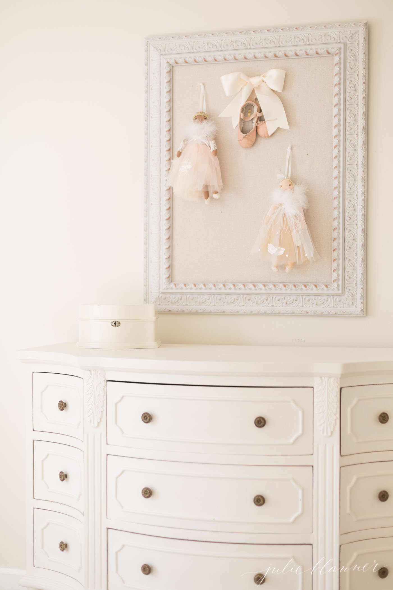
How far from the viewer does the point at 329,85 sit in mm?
1933

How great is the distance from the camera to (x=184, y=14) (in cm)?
204

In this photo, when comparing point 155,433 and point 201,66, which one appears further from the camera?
point 201,66

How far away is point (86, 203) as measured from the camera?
214cm

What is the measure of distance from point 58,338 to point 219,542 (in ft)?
3.90

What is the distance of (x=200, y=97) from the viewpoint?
203 cm

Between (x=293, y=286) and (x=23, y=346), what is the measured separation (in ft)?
4.37

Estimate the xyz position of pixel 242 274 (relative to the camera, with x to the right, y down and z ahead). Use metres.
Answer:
(0.21, -0.09, 2.01)

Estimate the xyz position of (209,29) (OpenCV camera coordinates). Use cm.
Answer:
(6, -120, 202)

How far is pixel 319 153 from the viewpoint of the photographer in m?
1.95

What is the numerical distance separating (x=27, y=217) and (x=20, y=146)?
0.35 m

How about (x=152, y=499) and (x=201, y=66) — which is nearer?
(x=152, y=499)

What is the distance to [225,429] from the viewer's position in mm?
1468

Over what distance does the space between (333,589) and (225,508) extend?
43cm

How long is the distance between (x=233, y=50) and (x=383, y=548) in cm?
206

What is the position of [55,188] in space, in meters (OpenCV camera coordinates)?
(-0.69, -0.51, 2.17)

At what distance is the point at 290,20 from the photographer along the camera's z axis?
196cm

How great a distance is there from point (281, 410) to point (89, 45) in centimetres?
187

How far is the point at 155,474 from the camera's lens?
1505 millimetres

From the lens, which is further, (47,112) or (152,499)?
(47,112)

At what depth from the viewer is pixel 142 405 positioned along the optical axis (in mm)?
1521
